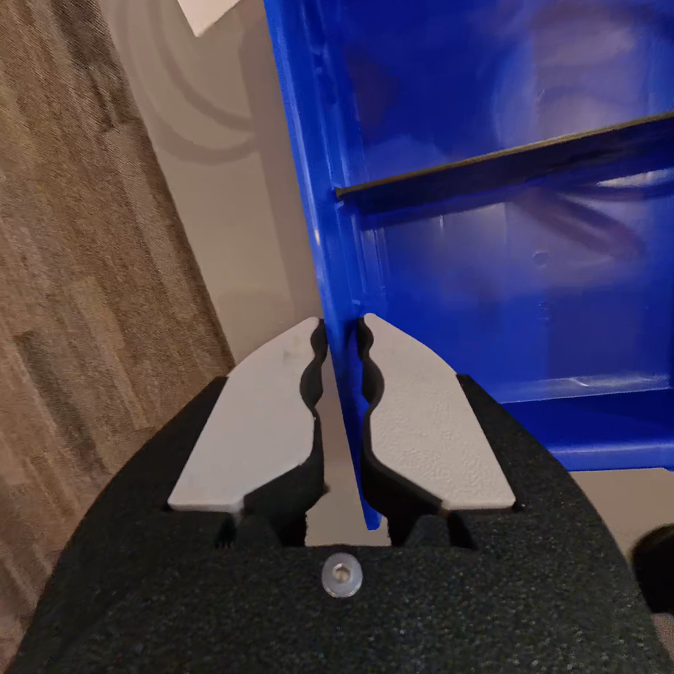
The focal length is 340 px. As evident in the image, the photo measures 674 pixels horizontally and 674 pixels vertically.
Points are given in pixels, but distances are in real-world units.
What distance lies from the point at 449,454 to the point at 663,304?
19.8 centimetres

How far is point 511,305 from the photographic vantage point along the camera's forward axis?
19.9 centimetres

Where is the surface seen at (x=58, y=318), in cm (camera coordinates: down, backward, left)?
(-6.8, -132.9, 106.8)

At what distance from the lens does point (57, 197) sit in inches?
47.81

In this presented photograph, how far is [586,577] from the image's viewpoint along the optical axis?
51 mm

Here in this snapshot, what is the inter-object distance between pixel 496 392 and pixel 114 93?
4.707 feet

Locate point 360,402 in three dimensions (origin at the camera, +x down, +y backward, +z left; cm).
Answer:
(2.8, -14.0, -1.0)

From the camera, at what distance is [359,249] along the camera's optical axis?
0.562 feet

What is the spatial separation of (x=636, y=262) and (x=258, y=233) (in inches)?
8.64

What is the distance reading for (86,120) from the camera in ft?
3.72

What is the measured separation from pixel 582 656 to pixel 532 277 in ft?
0.62

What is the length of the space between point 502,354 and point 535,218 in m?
0.08

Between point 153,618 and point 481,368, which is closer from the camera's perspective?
point 153,618

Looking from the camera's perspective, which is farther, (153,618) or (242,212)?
(242,212)

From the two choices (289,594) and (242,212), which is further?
(242,212)

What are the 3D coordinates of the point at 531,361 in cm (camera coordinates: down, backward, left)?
(1.6, -20.4, -12.0)

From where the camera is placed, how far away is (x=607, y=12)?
0.532 ft

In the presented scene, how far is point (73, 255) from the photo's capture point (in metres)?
1.26

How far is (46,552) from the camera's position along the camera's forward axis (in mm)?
1672

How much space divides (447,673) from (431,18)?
24.7 cm

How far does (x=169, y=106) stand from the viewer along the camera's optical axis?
0.702 ft
